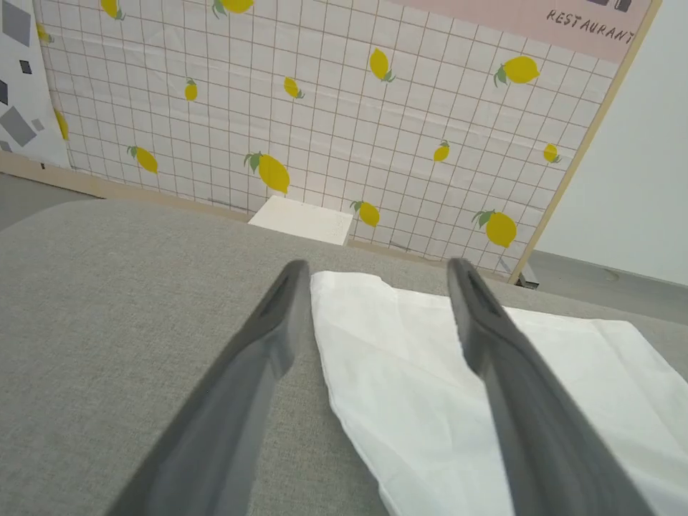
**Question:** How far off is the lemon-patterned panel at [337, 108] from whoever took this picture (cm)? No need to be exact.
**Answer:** 79 cm.

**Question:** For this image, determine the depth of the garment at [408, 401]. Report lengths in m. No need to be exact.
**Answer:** It's 0.24 m away.

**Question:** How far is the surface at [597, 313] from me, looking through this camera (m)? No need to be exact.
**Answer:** The surface at [597, 313] sits about 0.40 m away.

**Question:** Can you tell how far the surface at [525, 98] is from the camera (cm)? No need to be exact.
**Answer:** It's 71 cm away.

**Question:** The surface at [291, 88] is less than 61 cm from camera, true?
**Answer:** Nope

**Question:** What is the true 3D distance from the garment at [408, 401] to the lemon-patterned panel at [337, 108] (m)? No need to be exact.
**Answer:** It comes to 0.70 m.

